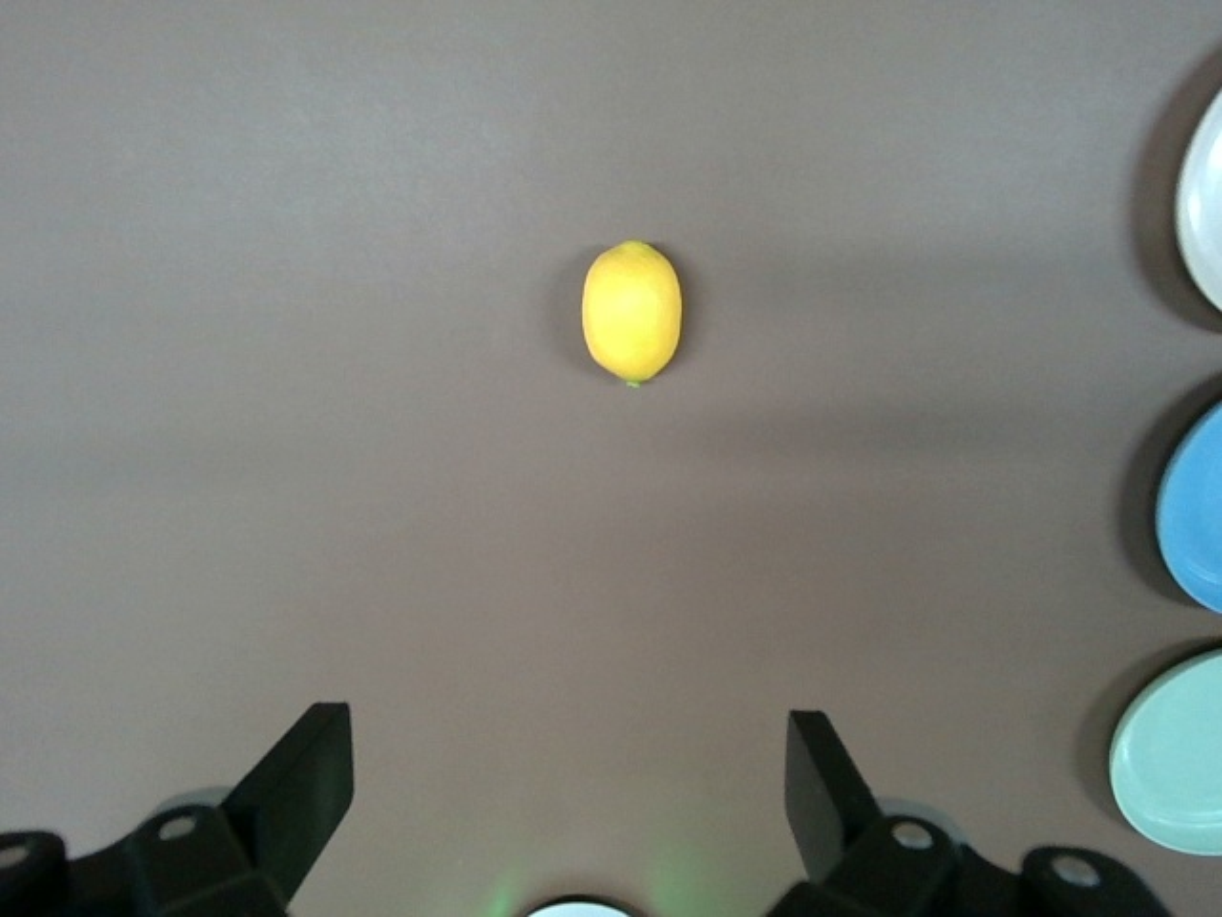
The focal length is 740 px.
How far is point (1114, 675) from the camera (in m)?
0.583
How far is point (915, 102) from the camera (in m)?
0.456
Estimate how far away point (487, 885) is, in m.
0.658
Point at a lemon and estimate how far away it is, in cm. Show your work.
Position in the image: (631, 304)
Opposite edges: (632, 241), (632, 384)
Span in the image = 384 - 241 = 143 px
Actual span ~ 8.7 cm
Depth = focal length * actual span / span in the image = 740 * 8.7 / 143 = 45.0 cm
